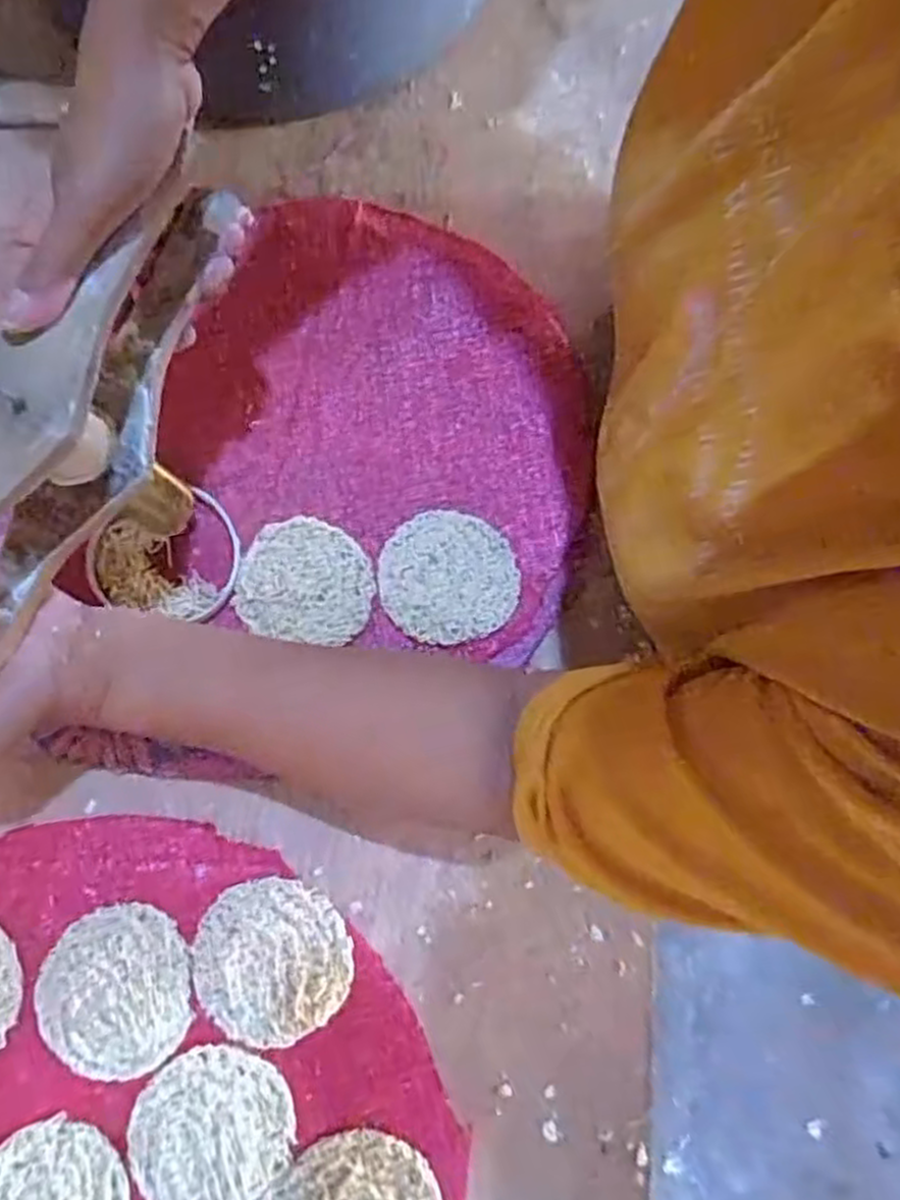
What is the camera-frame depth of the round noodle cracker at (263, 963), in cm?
41.4
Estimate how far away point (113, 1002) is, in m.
0.407
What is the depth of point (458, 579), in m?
0.466
